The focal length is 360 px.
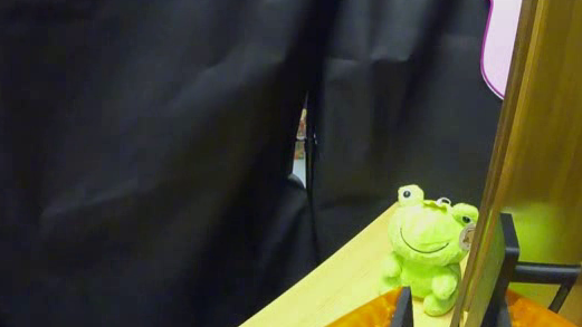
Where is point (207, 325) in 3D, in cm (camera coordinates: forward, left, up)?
(67.5, 21.6, -37.0)

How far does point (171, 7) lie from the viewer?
16.23 inches

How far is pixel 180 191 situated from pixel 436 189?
0.529 m

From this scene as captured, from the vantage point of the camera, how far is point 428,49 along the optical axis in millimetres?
611

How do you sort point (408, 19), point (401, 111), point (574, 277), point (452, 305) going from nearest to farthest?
1. point (574, 277)
2. point (452, 305)
3. point (408, 19)
4. point (401, 111)

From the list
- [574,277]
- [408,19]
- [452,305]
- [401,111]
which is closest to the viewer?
[574,277]

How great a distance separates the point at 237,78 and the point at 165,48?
11.8 centimetres

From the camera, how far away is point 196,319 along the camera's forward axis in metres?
0.650

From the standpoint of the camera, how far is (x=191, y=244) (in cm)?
59.0

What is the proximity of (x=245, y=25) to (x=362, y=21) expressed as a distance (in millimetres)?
244

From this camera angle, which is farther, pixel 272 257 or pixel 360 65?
pixel 272 257

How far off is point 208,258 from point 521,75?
0.595m

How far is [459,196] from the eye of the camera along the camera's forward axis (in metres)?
0.705

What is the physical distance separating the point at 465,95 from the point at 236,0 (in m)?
0.465

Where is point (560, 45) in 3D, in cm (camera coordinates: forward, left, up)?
(17.8, -17.6, 9.3)

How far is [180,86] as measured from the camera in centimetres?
46.0

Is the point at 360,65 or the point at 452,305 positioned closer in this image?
the point at 452,305

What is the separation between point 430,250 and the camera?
18.20 inches

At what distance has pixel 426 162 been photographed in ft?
2.377

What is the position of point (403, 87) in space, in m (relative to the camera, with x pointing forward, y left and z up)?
(0.649, -0.214, 0.167)

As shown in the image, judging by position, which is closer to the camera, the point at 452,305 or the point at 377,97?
the point at 452,305

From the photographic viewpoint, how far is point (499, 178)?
30.4cm
